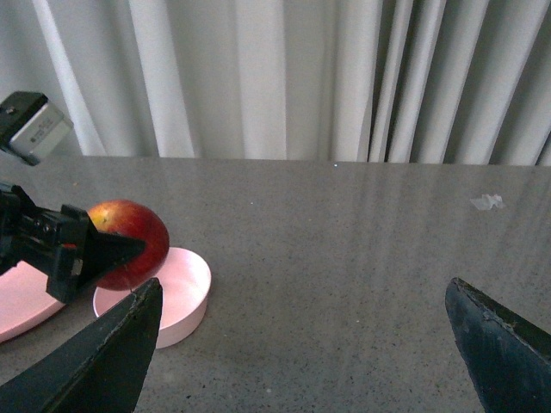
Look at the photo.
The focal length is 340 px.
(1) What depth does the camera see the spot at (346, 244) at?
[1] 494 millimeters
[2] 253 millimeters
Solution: 1
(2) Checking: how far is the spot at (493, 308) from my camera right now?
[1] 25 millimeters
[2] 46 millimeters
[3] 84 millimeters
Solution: 3
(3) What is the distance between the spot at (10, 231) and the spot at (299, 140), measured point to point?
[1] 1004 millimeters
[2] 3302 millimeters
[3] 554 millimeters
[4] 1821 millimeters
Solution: 3
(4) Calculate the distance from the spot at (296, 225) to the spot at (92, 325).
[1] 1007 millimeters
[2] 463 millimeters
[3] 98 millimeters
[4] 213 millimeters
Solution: 2
